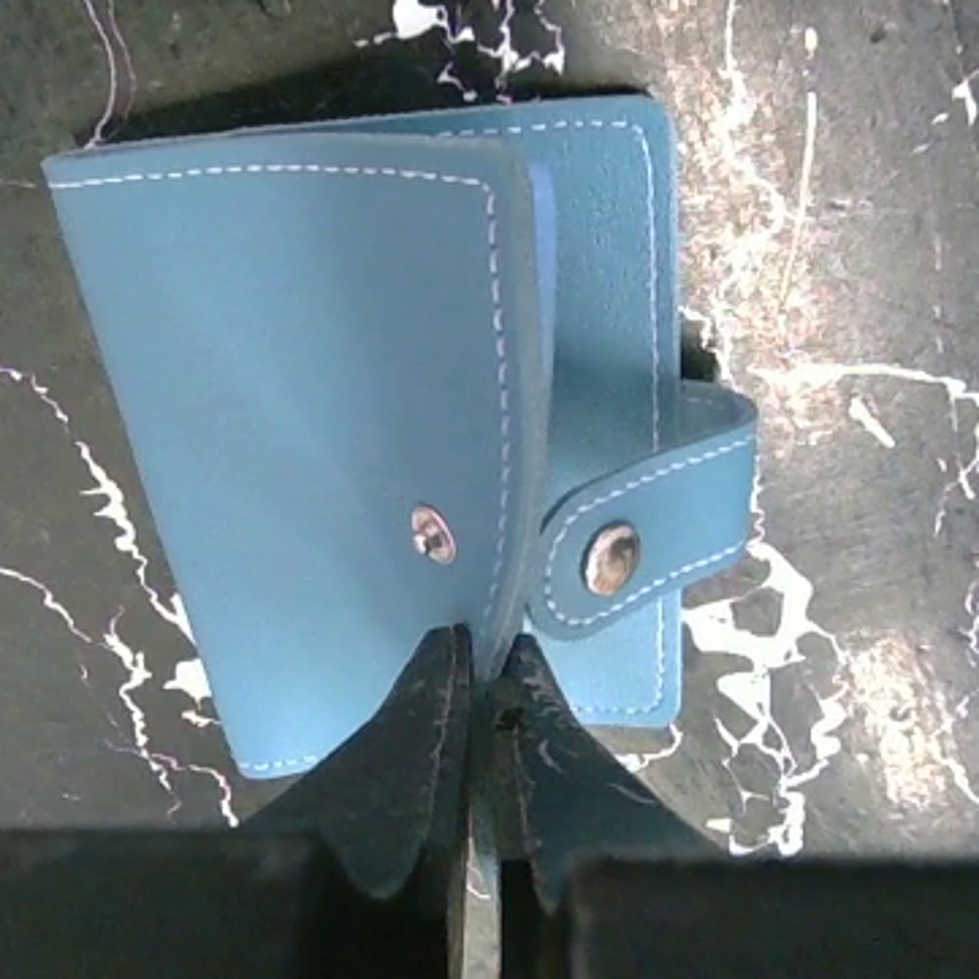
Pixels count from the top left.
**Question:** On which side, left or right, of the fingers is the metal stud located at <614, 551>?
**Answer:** right

